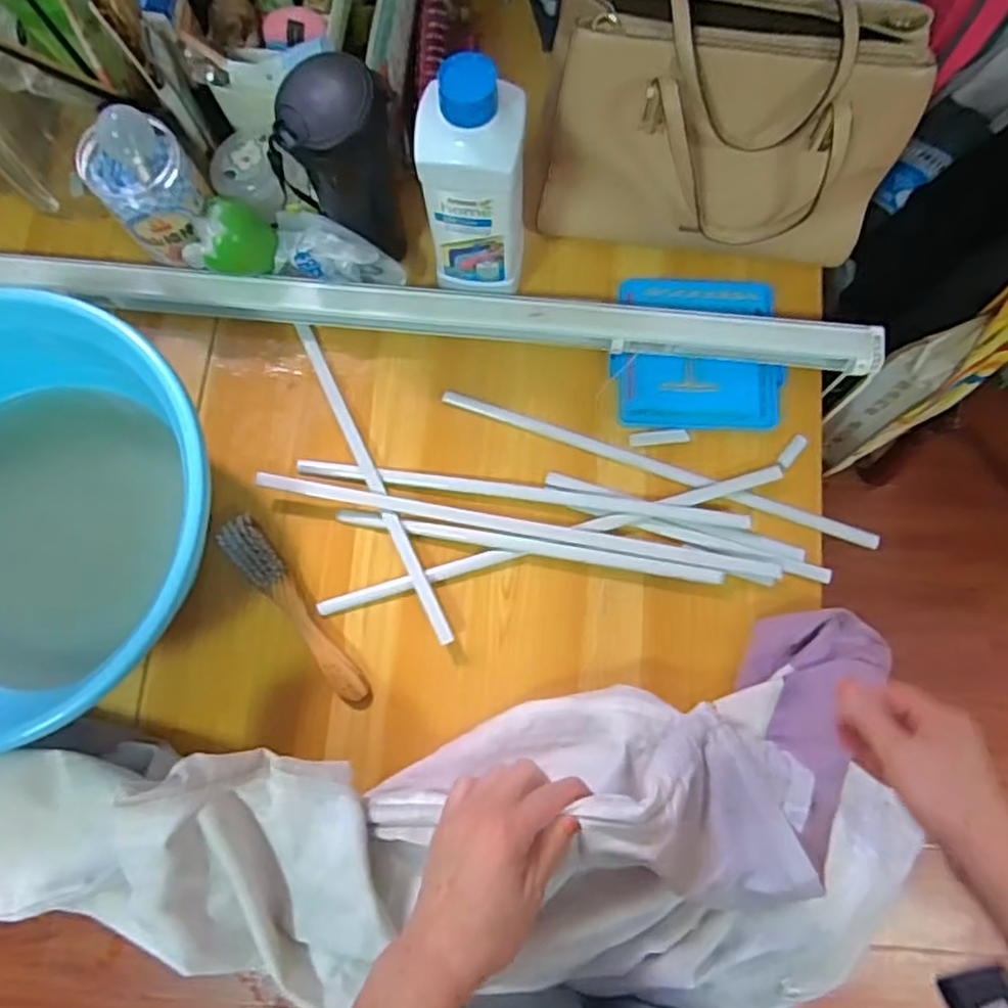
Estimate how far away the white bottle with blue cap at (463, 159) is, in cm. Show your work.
Opposite edges: (472, 52), (466, 290)
True size parallel to the image plane ≈ 20.1 cm
Size in the image = √((472 − 466)² + (290 − 52)²) = 238 px
Focal length ≈ 710 px
Depth = focal length × true size ÷ size in the image = 710 × 20.1 ÷ 238 = 60.0 cm
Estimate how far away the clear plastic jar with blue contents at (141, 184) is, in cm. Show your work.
Opposite edges: (91, 125), (194, 239)
True size parallel to the image plane ≈ 13.8 cm
Size in the image = √((194 − 91)² + (239 − 125)²) = 154 px
Depth = focal length × true size ÷ size in the image = 710 × 13.8 ÷ 154 = 63.6 cm
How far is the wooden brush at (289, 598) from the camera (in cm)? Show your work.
Opposite edges: (227, 520), (366, 704)
True size parallel to the image plane ≈ 20.6 cm
Size in the image = √((366 − 227)² + (704 − 520)²) = 231 px
Depth = focal length × true size ÷ size in the image = 710 × 20.6 ÷ 231 = 63.3 cm
